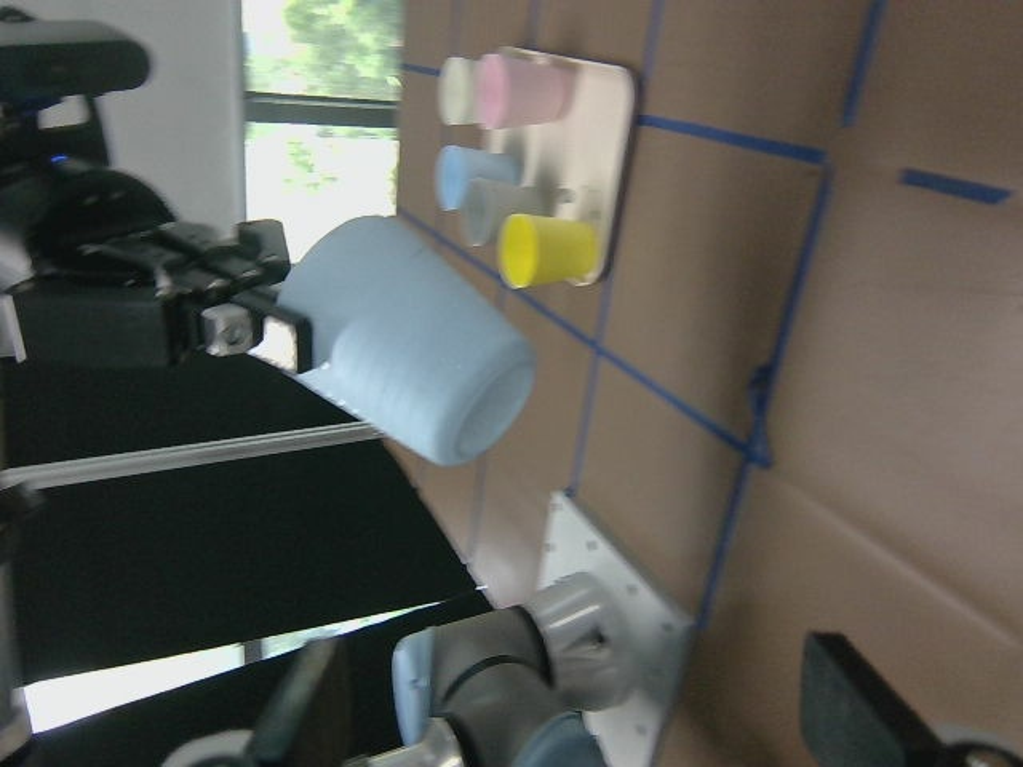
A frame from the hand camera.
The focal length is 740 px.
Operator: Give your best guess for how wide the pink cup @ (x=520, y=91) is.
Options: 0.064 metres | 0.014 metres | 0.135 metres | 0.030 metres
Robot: 0.064 metres
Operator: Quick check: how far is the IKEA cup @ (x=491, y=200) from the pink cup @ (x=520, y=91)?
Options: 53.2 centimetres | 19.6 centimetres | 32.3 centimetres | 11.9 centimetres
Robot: 11.9 centimetres
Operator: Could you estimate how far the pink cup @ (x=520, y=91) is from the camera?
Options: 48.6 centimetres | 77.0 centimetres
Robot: 77.0 centimetres
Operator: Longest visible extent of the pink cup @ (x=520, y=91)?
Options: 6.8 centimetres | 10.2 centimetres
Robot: 10.2 centimetres
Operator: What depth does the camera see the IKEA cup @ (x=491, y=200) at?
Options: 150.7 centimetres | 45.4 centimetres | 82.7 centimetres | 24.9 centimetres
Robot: 82.7 centimetres
